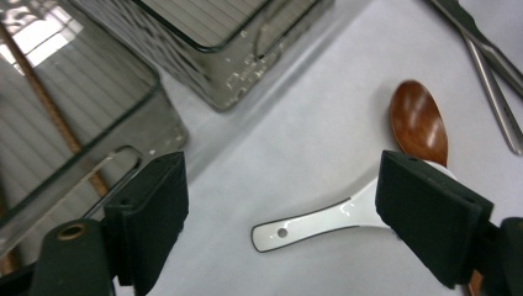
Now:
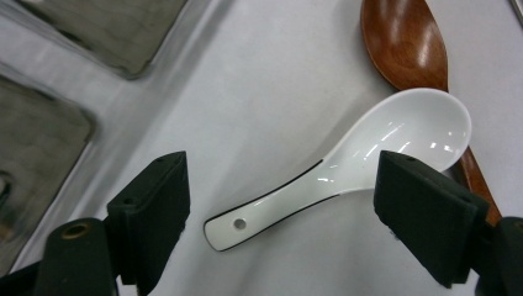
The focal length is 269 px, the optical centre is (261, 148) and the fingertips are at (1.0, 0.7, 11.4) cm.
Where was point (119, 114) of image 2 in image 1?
[205, 134]
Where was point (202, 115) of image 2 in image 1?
[266, 148]
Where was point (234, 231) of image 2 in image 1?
[277, 237]
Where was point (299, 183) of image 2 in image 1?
[330, 211]
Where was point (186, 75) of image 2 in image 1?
[259, 118]
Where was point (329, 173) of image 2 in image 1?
[354, 209]
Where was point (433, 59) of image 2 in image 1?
[438, 144]
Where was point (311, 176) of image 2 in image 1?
[339, 209]
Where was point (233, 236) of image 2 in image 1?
[275, 241]
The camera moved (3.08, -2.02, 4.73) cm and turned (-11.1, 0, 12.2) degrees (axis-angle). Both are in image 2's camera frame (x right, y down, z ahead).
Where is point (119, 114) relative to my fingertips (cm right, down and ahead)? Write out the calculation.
In image 1: (205, 134)
Lens distortion: small
Without the rotation = (205, 134) rotated by (11.1, 0, -12.2) degrees = (196, 94)
Parallax in x = 196 - 119 = 77 px
Pixels from centre = 196 - 261 = -65 px
Depth = (focal length * move right - pixels from centre * move ahead) / parallax = (269 * 3.08 - (-65) * 4.73) / 77 = (828.52 - (-307.45)) / 77 = 1135.97 / 77 = 14.8 cm
Right of the camera = (x - centre x) * depth / focal length = (119 - 261) * 14.8 / 269 = -7.8 cm
Down from the camera = (y - centre y) * depth / focal length = (114 - 148) * 14.8 / 269 = -1.9 cm
Offset = (right, down, depth) - fingertips = (-7.8, -1.9, 14.8) - (1.0, 0.7, 11.4) = (-8.8, -2.6, 3.4) cm
Is that point where the fingertips would close? no
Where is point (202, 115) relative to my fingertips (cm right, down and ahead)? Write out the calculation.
In image 1: (266, 148)
Lens distortion: small
Without the rotation = (266, 148) rotated by (11.1, 0, -12.2) degrees = (260, 95)
Parallax in x = 260 - 202 = 58 px
Pixels from centre = 260 - 261 = -1 px
Depth = (focal length * move right - pixels from centre * move ahead) / parallax = (269 * 3.08 - (-1) * 4.73) / 58 = (828.52 - (-4.73)) / 58 = 833.25 / 58 = 14.4 cm
Right of the camera = (x - centre x) * depth / focal length = (202 - 261) * 14.4 / 269 = -3.2 cm
Down from the camera = (y - centre y) * depth / focal length = (115 - 148) * 14.4 / 269 = -1.8 cm
Offset = (right, down, depth) - fingertips = (-3.2, -1.8, 14.4) - (1.0, 0.7, 11.4) = (-4.2, -2.5, 3.0) cm
Is that point where the fingertips would close? no
